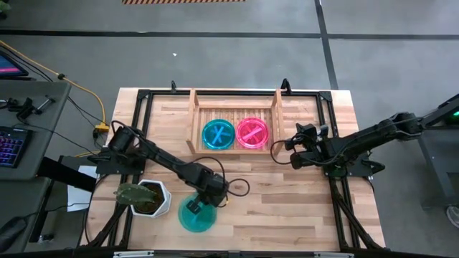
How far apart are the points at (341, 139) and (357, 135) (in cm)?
5.0
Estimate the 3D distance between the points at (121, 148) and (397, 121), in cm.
86.6
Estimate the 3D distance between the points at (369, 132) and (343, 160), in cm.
20.5
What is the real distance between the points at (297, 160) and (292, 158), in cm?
3.0
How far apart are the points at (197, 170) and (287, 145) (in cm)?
36.5
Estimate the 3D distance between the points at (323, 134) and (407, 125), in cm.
26.9
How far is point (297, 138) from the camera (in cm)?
91.4
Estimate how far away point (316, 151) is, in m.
0.802
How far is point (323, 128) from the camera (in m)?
0.890
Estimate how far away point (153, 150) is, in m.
0.681
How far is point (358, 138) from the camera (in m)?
0.731
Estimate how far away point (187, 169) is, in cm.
74.7
